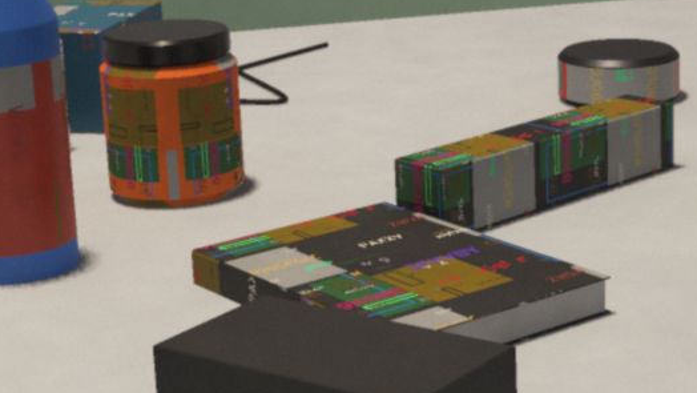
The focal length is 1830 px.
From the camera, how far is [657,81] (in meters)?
1.239

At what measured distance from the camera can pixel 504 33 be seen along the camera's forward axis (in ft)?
5.000

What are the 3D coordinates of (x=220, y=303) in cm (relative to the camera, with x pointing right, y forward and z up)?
(-6.3, 89.9, -5.2)

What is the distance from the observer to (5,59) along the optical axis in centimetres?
91.3

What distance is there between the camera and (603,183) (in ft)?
3.461

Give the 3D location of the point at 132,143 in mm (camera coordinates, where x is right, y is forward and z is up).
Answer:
(-124, 1056, 31)

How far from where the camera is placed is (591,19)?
1570 mm

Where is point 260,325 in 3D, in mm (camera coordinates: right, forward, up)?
(-36, 754, -53)

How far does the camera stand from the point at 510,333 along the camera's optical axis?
0.824 meters

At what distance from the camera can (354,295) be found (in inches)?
33.27

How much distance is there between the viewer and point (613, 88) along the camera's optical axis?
123.6 cm

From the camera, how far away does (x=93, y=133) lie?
4.100 ft
